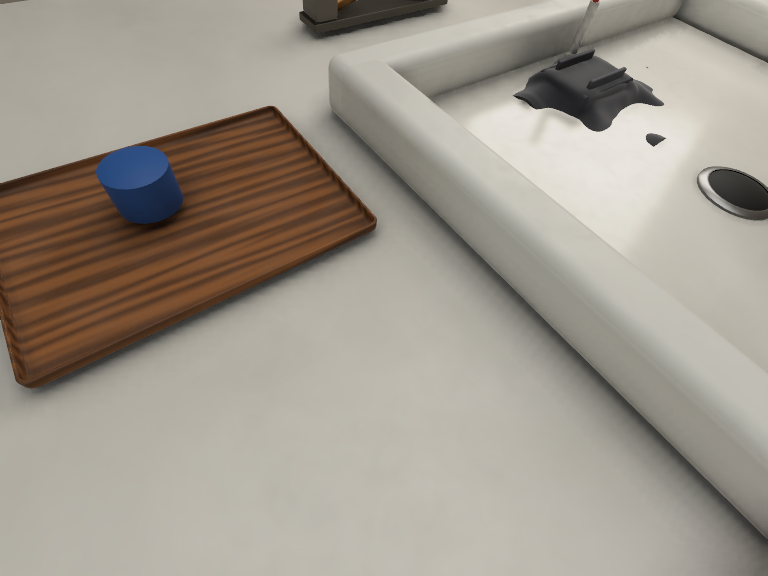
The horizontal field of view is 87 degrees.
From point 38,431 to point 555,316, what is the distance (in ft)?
1.27

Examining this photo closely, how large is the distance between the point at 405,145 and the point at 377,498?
0.31 metres

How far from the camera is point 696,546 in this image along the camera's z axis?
271 mm

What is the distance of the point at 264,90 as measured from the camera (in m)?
0.53

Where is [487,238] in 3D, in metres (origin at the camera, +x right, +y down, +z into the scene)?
(0.093, -0.044, 0.365)

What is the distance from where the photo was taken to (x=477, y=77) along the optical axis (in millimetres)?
556

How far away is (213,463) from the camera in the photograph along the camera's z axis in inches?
10.79

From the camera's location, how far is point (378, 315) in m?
0.35

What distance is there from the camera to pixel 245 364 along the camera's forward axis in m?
0.32

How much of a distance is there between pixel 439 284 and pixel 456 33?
0.34 meters

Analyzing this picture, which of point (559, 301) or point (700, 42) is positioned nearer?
point (559, 301)

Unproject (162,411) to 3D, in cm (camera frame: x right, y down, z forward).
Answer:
(-15.8, 8.8, 29.0)

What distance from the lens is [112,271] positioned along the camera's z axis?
343 mm

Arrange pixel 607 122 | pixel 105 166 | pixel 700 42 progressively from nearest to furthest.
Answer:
pixel 105 166 → pixel 607 122 → pixel 700 42

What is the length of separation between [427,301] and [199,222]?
0.22 m

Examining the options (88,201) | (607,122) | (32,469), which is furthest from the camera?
(607,122)

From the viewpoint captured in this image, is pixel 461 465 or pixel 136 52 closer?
pixel 461 465

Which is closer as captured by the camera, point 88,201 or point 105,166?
point 105,166

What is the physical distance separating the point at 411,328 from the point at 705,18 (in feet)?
2.77

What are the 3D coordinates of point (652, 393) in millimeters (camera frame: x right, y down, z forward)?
(192, 76, 292)

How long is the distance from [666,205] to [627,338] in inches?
9.86

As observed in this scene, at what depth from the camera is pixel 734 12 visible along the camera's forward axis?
0.69 metres

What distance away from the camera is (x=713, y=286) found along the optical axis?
0.39 meters
